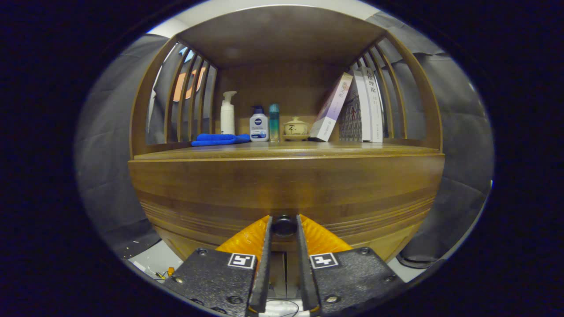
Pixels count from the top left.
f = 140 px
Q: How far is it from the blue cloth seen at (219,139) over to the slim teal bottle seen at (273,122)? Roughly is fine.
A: 7 inches
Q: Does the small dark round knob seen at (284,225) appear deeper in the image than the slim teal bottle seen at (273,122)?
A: No
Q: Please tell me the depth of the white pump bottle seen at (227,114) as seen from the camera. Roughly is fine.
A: 15 inches
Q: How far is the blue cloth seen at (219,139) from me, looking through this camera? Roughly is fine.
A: 13 inches
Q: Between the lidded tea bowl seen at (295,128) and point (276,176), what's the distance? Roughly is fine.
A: 12 inches
